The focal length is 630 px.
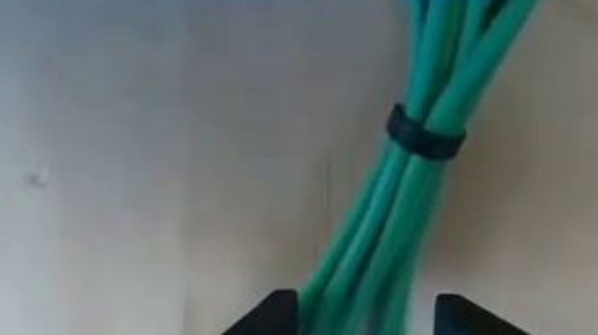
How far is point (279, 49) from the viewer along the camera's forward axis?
117 millimetres

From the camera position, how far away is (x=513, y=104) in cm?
11.6

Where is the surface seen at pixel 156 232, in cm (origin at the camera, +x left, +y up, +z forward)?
(2.8, -1.3, 12.7)

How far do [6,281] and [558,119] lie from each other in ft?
0.376

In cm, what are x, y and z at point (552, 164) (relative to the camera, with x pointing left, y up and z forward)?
(-4.8, 0.1, 11.8)

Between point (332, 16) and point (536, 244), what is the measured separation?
0.058 metres

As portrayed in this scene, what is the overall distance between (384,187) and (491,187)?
0.077 ft

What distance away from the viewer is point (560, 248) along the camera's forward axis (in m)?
0.121

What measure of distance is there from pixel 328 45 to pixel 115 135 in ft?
0.144

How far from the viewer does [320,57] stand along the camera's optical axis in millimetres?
117

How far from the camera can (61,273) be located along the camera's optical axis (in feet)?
0.428

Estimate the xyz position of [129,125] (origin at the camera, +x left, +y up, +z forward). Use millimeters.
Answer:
(32, 8, 122)

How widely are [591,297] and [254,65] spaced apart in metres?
0.080

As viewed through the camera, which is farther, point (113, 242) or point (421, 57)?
point (113, 242)

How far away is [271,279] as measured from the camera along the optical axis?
0.127 metres

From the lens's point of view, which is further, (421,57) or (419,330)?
(419,330)

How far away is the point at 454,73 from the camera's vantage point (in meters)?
0.105

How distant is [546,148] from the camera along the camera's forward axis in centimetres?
11.7

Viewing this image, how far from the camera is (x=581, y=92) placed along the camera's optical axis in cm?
11.4
